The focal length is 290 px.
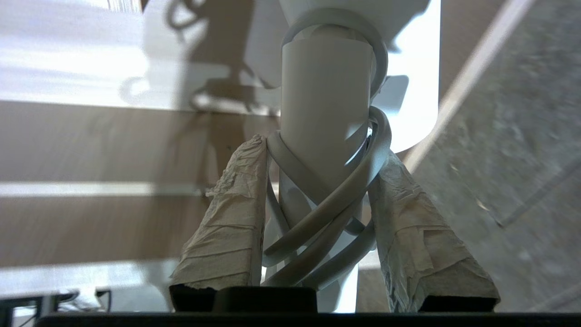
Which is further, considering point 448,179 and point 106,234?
point 448,179

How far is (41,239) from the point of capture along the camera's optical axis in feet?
0.854

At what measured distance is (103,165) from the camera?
307 millimetres

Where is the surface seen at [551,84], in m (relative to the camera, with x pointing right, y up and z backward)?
(0.256, 0.078, -0.280)

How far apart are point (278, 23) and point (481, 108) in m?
0.272

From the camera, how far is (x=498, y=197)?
1.120 feet

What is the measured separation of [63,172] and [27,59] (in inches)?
4.26

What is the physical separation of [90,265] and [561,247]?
1.451 feet

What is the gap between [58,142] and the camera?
12.44 inches

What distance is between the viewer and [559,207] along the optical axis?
0.918 ft

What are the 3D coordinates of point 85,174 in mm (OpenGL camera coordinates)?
(-210, -10, -297)

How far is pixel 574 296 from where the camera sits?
270mm

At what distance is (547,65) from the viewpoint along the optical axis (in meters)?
0.284

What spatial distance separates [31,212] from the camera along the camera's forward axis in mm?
270

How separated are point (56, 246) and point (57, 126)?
0.130m

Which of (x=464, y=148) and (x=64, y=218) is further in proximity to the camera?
(x=464, y=148)

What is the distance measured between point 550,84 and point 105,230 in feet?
1.488

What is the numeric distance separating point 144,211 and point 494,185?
39.8 centimetres

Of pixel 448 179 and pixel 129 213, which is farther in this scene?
pixel 448 179

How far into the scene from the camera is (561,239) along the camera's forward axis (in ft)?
0.914

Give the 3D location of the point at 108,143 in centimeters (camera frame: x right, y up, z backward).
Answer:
(-20.5, 2.4, -32.7)
